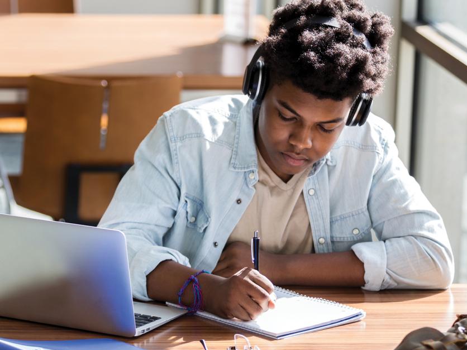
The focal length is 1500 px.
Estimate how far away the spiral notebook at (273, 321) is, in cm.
206.2
